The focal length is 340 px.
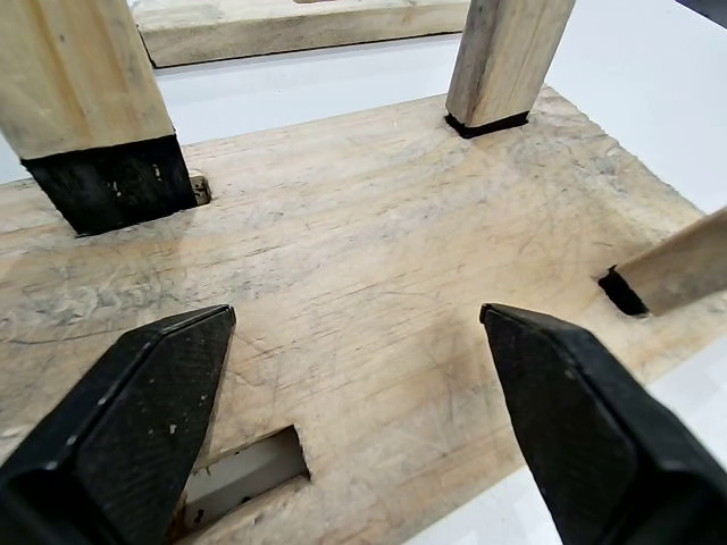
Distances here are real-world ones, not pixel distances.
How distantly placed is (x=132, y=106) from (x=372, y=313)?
0.09 meters

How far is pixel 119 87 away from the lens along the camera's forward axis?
94 millimetres

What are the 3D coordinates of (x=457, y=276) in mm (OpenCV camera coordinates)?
(34, -6, 119)

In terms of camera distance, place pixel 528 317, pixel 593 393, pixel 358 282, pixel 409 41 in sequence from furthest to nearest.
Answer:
pixel 409 41 > pixel 358 282 > pixel 528 317 > pixel 593 393

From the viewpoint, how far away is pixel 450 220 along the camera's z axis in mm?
131

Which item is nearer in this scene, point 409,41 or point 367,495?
point 367,495

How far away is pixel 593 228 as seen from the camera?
0.13 m

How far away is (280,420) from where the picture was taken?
0.09 meters

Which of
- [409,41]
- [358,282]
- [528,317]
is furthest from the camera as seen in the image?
[409,41]

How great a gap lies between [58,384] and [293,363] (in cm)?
6.2

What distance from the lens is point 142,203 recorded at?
4.87 inches

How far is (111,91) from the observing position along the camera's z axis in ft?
0.31

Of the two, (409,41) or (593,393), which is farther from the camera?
(409,41)

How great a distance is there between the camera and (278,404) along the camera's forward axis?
0.303 feet

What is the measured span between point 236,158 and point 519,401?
13.4 cm

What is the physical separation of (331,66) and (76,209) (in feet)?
0.57

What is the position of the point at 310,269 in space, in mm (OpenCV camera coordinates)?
(-16, -8, 115)

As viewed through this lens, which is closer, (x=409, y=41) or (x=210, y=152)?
(x=210, y=152)

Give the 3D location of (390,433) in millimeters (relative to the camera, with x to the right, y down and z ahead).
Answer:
(8, 36, 91)

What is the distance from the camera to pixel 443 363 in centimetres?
10.2

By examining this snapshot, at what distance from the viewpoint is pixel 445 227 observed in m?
0.13

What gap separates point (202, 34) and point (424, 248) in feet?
0.64

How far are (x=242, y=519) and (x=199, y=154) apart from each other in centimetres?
13.2
